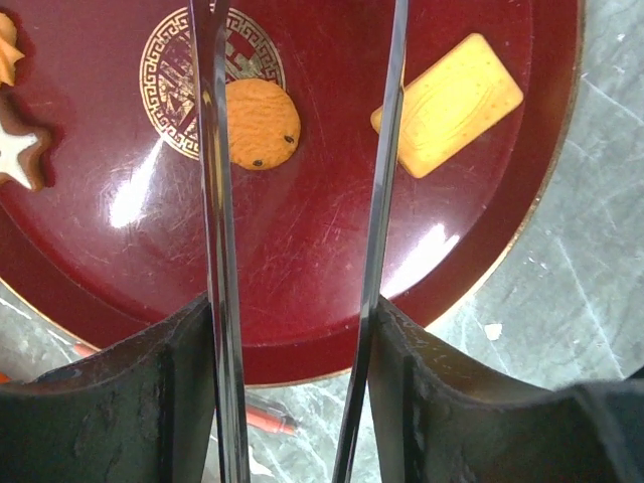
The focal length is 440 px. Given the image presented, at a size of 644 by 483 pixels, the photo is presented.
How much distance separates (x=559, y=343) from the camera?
0.753 feet

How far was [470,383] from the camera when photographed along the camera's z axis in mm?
71

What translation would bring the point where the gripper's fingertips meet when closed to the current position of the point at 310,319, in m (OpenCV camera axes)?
(0.003, 0.024, 0.088)

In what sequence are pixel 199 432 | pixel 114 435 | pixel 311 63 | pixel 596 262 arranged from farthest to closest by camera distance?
1. pixel 596 262
2. pixel 311 63
3. pixel 199 432
4. pixel 114 435

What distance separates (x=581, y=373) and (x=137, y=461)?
23.8cm

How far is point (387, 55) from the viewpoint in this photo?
0.617 ft

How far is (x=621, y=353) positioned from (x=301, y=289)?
0.171 metres

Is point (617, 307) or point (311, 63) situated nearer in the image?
point (311, 63)

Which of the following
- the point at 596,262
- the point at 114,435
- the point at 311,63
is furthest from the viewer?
the point at 596,262

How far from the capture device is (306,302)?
234 millimetres

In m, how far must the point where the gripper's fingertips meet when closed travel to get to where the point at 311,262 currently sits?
0.077

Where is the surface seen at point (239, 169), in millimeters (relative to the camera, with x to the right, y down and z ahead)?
(-40, -35, 213)

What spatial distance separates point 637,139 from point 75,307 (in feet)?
0.955

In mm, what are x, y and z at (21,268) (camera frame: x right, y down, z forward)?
(-163, 15, 231)

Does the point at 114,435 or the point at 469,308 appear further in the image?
the point at 469,308

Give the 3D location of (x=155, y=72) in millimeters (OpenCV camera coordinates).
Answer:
(-78, -79, 201)

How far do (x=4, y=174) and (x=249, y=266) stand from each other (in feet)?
0.439

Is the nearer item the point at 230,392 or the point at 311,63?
the point at 230,392

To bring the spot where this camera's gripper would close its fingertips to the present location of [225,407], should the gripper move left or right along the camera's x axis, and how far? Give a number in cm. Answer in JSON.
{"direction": "left", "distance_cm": 1.9}

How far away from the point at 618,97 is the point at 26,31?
270 millimetres

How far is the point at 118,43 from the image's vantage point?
0.199 m

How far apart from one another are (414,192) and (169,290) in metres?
0.143

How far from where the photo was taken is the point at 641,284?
214 millimetres

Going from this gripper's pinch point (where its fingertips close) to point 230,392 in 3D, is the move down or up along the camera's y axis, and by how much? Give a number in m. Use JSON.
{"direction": "down", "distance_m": 0.027}

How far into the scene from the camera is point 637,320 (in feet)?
0.723

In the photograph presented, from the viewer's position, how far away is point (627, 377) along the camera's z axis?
232 mm

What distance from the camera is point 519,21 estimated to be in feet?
0.580
